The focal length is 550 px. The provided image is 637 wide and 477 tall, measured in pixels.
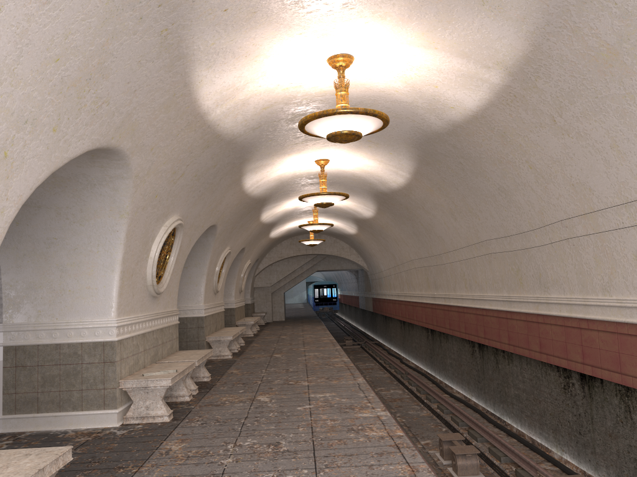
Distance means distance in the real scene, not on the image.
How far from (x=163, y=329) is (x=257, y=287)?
17.9 meters

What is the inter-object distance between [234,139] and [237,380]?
4.09 meters

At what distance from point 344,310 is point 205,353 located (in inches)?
1385

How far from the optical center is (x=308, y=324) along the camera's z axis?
76.6 feet

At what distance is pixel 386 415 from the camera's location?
6287 millimetres

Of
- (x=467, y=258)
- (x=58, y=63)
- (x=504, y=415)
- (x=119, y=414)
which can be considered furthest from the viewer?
(x=467, y=258)

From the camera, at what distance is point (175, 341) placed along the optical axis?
941 centimetres

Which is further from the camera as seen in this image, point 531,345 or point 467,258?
point 467,258

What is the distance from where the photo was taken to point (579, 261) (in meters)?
6.64

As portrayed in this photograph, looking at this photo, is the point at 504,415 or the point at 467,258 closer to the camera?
the point at 504,415

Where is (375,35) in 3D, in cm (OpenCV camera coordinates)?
(58, -206, 558)

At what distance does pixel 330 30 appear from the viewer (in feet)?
17.8

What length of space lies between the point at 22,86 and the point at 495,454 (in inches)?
289

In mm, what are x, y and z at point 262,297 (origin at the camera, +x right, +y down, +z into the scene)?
(-2679, 2829, 26544)

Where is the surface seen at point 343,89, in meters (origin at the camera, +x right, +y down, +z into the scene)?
(0.27, -1.64, 6.05)

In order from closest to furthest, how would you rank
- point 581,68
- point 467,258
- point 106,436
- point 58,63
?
point 58,63, point 581,68, point 106,436, point 467,258

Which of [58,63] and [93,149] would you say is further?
[93,149]

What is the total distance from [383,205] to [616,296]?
8.28m

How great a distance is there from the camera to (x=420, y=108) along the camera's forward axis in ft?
24.0

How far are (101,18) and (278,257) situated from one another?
21.6m

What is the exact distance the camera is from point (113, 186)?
19.4 ft

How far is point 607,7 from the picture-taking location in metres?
4.04

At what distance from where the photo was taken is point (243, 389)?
8.40m
